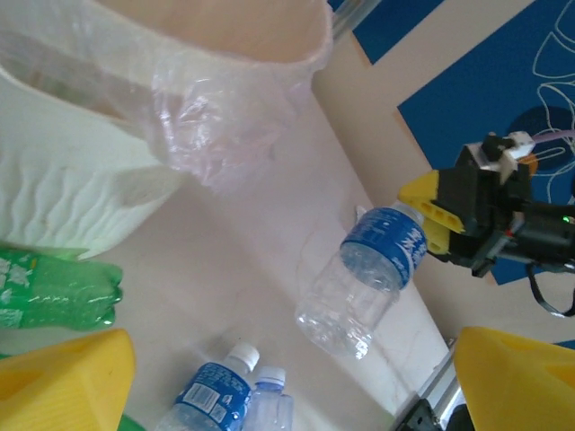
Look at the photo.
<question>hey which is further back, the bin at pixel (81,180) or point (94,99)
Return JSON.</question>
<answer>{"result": "bin at pixel (81,180)"}</answer>
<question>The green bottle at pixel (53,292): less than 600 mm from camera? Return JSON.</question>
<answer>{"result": true}</answer>
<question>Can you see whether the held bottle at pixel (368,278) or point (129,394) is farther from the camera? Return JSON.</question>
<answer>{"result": "point (129,394)"}</answer>
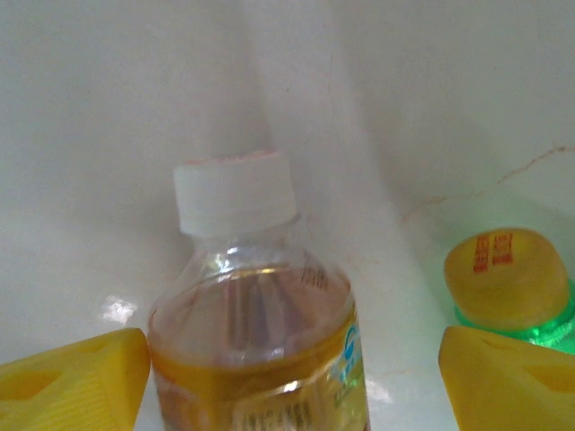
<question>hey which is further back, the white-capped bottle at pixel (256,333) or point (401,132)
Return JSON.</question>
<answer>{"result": "point (401,132)"}</answer>
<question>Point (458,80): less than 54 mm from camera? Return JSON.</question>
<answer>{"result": false}</answer>
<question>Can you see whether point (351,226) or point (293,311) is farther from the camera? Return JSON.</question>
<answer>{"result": "point (351,226)"}</answer>
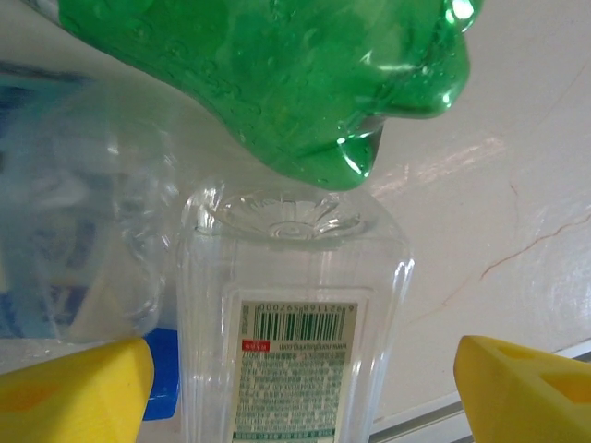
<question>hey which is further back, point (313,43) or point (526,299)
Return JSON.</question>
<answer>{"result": "point (526,299)"}</answer>
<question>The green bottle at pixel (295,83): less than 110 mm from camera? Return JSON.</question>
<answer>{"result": true}</answer>
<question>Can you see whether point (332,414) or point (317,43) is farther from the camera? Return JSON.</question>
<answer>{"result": "point (332,414)"}</answer>
